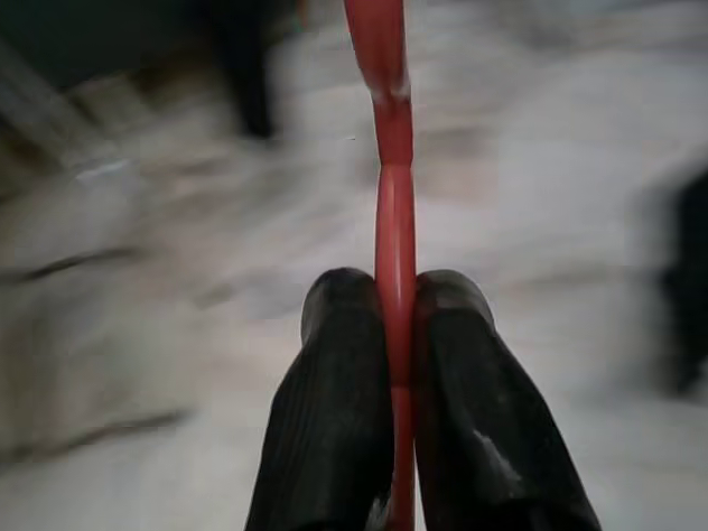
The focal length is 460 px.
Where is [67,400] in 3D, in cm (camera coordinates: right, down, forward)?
(-55.9, 26.4, 88.6)

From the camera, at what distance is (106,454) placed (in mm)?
828

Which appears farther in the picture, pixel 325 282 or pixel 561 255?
pixel 561 255

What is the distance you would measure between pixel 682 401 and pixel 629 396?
3.84 inches

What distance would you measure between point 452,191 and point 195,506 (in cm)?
75.8

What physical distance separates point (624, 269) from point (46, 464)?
1.126 meters

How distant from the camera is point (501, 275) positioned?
2.775 feet

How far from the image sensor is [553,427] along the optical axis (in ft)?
0.201

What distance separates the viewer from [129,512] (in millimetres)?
787

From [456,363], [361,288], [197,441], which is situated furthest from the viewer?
[197,441]

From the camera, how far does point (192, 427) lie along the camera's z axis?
0.819 metres

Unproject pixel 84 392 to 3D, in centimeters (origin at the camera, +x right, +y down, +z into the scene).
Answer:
(-52.6, 24.8, 88.6)

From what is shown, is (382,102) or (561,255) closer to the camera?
(382,102)

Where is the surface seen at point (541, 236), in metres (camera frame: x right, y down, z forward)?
(0.359, -0.054, 0.861)

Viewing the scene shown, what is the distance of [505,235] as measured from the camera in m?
0.873

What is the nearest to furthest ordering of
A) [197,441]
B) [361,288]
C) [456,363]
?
1. [456,363]
2. [361,288]
3. [197,441]

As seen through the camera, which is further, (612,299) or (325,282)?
(612,299)

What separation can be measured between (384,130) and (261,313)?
82.8 centimetres

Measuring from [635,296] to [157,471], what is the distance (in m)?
0.915

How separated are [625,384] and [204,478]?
0.767 metres

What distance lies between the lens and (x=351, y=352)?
0.213 ft

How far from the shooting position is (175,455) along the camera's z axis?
2.648 feet

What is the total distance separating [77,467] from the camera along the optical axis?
2.720ft
